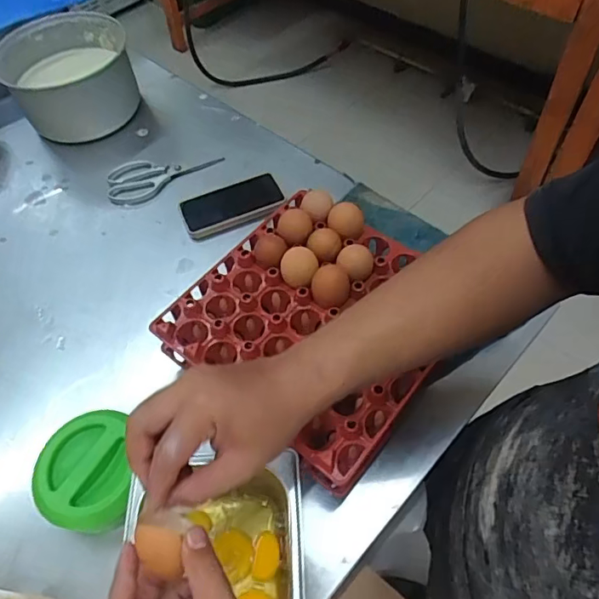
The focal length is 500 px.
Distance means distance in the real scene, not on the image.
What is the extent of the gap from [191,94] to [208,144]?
0.117 meters

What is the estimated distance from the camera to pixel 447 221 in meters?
2.060

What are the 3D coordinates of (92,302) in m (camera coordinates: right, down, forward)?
(-0.302, 0.004, 0.728)

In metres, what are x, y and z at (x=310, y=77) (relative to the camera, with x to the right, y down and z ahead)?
(0.050, -1.039, 2.338)

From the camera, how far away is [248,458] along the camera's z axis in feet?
1.113

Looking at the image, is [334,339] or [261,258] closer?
[334,339]

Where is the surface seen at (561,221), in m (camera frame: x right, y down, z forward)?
(0.192, -0.057, 0.364)

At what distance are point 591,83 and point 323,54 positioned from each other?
5.056ft

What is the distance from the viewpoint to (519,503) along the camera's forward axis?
34.8 centimetres

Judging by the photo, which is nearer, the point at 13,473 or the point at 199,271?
the point at 13,473

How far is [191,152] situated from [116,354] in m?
0.407

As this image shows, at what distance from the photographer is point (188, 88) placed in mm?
946

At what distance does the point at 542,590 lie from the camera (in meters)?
0.311

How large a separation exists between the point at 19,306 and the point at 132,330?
6.94 inches

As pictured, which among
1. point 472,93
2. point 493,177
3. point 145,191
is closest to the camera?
point 145,191

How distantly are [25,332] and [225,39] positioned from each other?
7.635 ft

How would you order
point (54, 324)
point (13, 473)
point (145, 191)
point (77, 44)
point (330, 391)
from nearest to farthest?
point (330, 391) < point (13, 473) < point (54, 324) < point (145, 191) < point (77, 44)

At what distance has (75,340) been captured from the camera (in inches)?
27.11

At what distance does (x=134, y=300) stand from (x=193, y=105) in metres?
0.405

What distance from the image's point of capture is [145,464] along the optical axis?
34.1 cm

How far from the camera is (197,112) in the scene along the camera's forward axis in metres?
0.914

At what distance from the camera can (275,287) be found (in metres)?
0.610

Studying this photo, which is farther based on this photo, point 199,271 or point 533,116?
point 533,116
